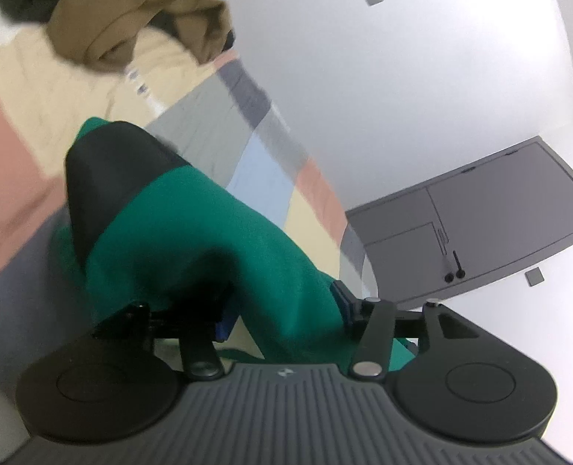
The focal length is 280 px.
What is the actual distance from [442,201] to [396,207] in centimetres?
33.6

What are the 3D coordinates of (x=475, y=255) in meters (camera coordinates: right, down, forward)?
(1.017, 0.130, 1.228)

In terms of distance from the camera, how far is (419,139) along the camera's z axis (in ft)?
5.265

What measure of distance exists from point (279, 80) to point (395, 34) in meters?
0.754

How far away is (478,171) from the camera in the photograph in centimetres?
154.5

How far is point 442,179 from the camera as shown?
1715 millimetres

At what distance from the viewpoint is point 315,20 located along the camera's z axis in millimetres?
1187

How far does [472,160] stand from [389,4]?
120.9cm

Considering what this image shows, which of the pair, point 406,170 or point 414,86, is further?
point 406,170

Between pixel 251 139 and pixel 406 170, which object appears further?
pixel 406 170

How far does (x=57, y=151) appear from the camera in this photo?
204 millimetres

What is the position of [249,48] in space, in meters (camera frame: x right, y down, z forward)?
(-0.219, -1.076, 1.345)

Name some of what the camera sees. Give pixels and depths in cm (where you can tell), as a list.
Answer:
- black band (109, 175)
- green garment (198, 234)
- grey door (472, 219): 137.4 cm
- bed (257, 164): 56.7 cm
- brown garment (139, 27): 28.3 cm

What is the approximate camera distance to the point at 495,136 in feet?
4.719

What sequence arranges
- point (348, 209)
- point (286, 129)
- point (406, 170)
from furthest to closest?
point (348, 209), point (406, 170), point (286, 129)

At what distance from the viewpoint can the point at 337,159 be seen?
1.810 metres

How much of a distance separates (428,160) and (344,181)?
63.6 centimetres

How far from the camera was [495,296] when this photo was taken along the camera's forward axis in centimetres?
101.8
